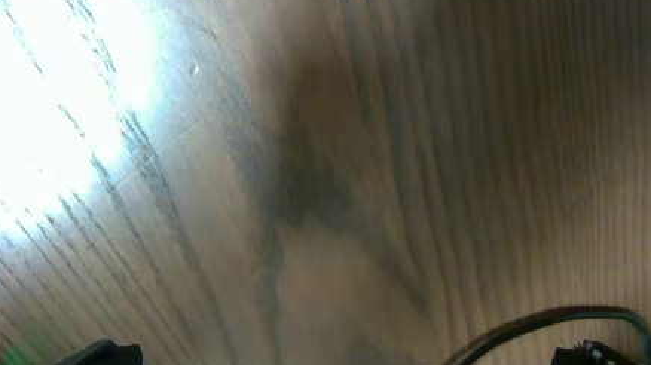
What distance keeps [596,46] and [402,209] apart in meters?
0.090

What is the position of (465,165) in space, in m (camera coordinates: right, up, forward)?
(0.053, 0.006, 0.178)

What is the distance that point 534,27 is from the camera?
0.525 feet

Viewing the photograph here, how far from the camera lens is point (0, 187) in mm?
160

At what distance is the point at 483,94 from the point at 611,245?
0.317ft

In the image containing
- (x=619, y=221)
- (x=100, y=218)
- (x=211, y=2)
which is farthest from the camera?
(x=619, y=221)

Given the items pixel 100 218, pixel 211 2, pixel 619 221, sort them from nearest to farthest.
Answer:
1. pixel 211 2
2. pixel 100 218
3. pixel 619 221

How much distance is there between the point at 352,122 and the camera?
0.545ft

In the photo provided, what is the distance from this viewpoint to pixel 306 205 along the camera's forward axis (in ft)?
0.580

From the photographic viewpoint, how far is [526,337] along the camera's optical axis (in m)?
0.218

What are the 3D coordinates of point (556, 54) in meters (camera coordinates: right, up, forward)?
(0.080, 0.045, 0.165)

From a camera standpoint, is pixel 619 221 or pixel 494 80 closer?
pixel 494 80

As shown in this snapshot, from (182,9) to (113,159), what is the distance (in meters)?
0.053

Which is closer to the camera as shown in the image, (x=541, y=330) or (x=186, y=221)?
(x=186, y=221)

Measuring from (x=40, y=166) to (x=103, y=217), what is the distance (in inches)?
0.98

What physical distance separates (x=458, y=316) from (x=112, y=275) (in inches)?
5.57

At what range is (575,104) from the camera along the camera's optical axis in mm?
173

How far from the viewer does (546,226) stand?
0.194 meters

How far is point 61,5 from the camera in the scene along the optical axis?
0.142 meters

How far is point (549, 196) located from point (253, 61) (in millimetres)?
125

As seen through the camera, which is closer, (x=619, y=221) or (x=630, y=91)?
(x=630, y=91)

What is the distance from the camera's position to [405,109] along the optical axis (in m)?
0.166

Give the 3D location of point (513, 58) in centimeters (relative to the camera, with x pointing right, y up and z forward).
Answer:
(6.5, 4.2, 16.4)
